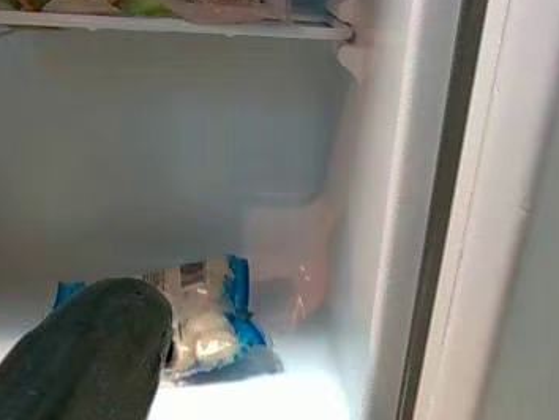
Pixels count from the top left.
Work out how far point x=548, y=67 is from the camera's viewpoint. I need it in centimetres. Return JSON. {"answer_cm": 12.6}
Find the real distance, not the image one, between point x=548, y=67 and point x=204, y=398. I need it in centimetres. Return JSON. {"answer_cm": 27.1}
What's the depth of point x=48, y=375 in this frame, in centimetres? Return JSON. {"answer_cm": 6.7}
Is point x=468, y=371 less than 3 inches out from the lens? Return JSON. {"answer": false}
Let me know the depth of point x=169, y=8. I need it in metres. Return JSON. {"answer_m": 0.316}
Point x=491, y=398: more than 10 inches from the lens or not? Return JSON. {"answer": false}
